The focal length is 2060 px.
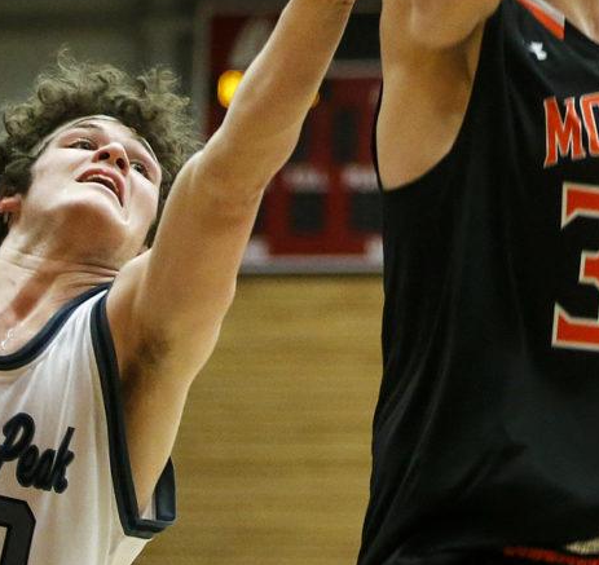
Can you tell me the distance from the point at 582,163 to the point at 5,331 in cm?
144

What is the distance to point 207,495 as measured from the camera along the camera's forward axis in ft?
56.7

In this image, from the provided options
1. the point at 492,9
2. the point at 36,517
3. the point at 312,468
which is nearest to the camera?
the point at 492,9

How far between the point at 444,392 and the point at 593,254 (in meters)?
0.29

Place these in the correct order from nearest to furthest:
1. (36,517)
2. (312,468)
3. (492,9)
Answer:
(492,9)
(36,517)
(312,468)

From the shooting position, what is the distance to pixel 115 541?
387 cm

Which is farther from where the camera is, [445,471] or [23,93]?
[23,93]

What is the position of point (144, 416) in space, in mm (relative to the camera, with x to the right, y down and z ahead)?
(-283, 245, 3801)

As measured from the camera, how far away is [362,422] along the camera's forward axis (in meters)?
17.0

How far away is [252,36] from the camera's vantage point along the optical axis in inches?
702

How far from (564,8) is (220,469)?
1433 cm

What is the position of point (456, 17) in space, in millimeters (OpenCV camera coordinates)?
(213, -361, 2790)

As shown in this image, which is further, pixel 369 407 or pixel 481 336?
pixel 369 407

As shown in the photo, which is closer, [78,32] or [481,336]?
[481,336]

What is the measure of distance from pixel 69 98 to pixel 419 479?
5.60 feet

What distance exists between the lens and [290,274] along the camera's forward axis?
17513 millimetres

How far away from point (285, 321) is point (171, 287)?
13.8m

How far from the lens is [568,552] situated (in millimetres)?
2895

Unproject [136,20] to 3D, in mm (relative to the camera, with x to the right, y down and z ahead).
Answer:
(-1491, -2399, 18805)

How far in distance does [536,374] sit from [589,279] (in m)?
0.15

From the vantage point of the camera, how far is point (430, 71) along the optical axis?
295 cm

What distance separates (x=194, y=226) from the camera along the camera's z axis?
3.60 metres

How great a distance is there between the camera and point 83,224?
13.3 feet
